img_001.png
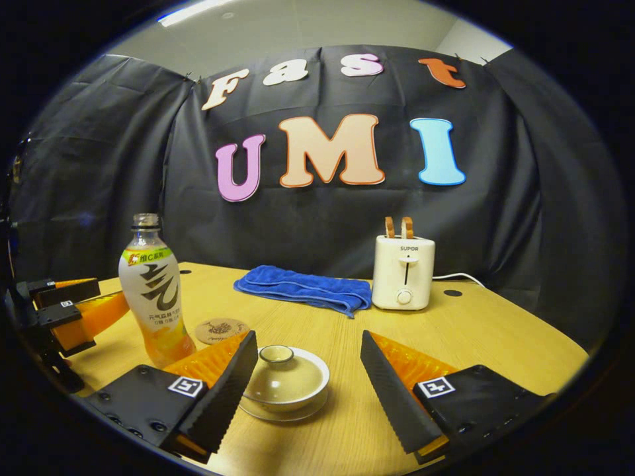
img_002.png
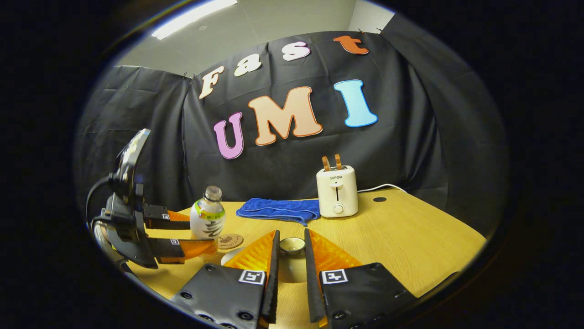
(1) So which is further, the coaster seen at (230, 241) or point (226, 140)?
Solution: Point (226, 140)
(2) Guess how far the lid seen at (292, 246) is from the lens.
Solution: 118 millimeters
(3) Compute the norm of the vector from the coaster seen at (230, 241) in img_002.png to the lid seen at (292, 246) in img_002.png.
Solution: 319 millimeters
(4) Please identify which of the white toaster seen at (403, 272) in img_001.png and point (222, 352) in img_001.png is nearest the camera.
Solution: Point (222, 352) in img_001.png
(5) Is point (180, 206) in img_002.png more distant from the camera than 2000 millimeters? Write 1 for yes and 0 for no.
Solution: 0
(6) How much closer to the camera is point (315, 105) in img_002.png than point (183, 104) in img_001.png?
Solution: 172 millimeters
